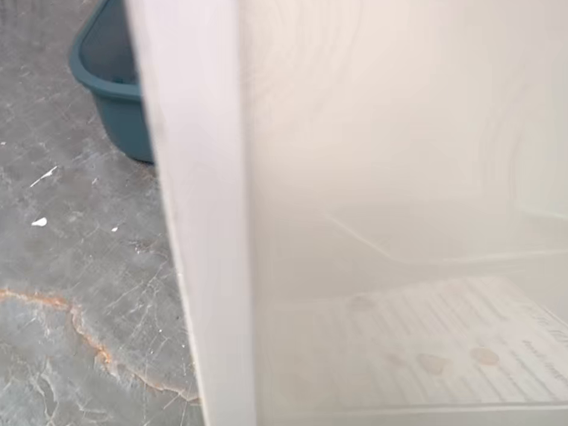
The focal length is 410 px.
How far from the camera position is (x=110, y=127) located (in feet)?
0.893

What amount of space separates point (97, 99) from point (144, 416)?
0.622 ft

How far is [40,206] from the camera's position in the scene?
267mm

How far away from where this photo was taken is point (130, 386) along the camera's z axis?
0.197 metres

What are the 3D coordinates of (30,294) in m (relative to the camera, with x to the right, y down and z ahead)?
(-0.158, 0.047, 0.222)

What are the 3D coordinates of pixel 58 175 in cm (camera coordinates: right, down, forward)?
(-17.3, -2.9, 28.7)

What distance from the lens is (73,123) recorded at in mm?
325

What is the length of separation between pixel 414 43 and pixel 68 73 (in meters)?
0.390

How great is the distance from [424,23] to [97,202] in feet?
0.848

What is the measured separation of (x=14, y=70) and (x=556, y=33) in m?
0.434

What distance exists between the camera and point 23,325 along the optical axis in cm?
20.9

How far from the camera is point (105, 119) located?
27.0 cm

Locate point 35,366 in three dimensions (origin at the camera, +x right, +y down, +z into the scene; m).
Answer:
(-0.139, 0.080, 0.195)

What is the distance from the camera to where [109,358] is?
0.674 feet

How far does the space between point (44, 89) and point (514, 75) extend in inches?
15.22

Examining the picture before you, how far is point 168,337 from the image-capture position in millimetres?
219

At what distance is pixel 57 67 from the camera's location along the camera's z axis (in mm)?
375
